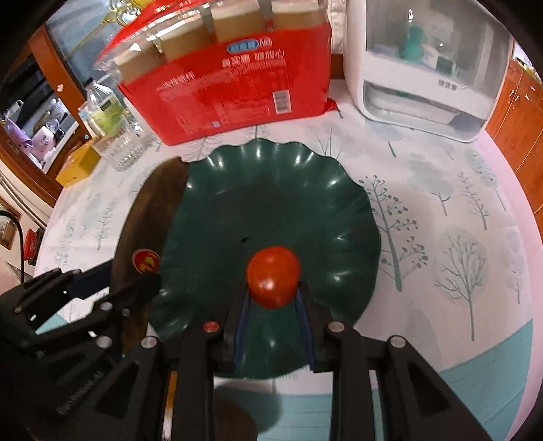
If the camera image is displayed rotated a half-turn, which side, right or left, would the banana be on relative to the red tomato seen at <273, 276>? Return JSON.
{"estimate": "right"}
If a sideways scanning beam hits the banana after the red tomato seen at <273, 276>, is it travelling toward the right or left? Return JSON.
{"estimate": "left"}
